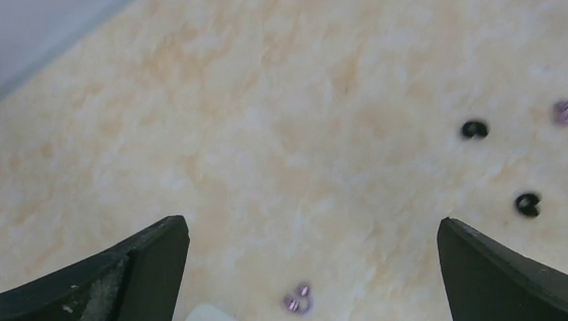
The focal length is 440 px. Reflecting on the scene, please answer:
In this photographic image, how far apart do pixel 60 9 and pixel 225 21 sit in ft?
0.636

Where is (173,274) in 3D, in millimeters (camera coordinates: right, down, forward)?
(-34, 35, 137)

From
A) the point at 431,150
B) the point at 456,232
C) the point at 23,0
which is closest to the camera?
the point at 456,232

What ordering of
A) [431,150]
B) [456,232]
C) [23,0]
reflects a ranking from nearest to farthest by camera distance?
[456,232] → [431,150] → [23,0]

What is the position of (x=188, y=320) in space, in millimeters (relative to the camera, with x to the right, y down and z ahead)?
(-92, 155, 424)

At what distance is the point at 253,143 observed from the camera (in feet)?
1.556

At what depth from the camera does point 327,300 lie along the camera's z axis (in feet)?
1.368

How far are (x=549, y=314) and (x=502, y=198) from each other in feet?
1.299

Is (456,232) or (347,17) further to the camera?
(347,17)

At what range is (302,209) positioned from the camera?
0.447 metres

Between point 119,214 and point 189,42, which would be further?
point 189,42

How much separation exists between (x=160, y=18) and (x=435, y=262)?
41.8 centimetres

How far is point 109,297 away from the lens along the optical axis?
0.314 ft

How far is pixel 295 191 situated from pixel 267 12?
8.70 inches

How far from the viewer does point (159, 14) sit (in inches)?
21.16

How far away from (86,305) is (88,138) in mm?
450

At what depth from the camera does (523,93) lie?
0.461 metres

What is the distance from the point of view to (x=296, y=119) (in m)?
0.478

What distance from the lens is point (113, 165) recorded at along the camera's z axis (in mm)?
483

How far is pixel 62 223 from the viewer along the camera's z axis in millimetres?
469

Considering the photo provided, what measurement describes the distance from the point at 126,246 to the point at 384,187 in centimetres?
36.1

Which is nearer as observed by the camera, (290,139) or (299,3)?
(290,139)

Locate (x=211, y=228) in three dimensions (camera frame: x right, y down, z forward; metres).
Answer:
(-0.073, 0.070, 0.451)
